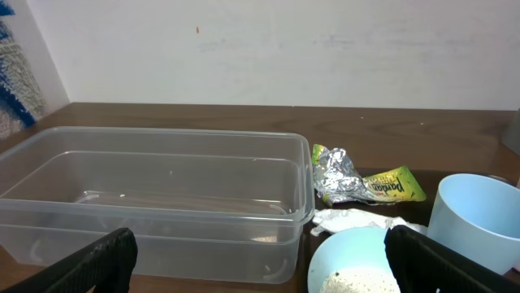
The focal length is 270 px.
1. what's the forward distance to the white napkin seen at (333,220) from the fingertips along the approach axis
In mm, please.
Around 145 mm to go.
2. Robot, is the small light-blue cup seen at (474,227) under 400 mm from your finger tips? True or false?
true
3. For alignment with the white napkin seen at (333,220), would you move the gripper left or right?
The white napkin seen at (333,220)? right.
